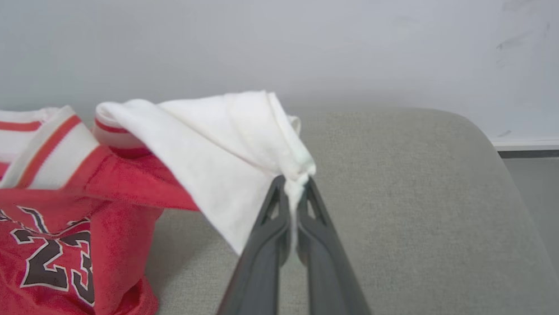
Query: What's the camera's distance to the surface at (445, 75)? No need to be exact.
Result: 21 in
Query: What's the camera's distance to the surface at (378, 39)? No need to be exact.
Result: 19 in
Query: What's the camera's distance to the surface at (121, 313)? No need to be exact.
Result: 10 in
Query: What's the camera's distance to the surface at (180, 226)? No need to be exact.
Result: 13 in
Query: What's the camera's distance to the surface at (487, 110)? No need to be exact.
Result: 24 in
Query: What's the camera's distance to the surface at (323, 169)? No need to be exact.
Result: 14 in
